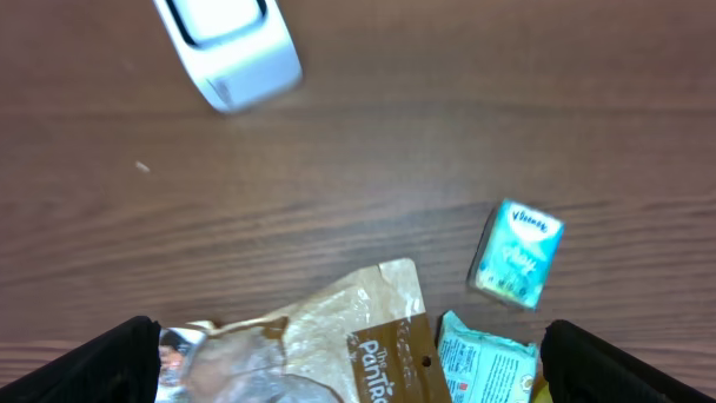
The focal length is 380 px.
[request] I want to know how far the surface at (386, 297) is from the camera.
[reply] About 11.4 inches from the camera.
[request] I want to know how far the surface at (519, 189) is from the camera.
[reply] About 13.2 inches from the camera.
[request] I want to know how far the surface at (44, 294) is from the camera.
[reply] About 13.2 inches from the camera.
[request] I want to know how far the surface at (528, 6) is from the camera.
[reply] About 14.7 inches from the camera.
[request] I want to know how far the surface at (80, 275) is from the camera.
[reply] About 13.3 inches from the camera.
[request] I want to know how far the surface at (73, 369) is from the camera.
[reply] About 2.7 inches from the camera.
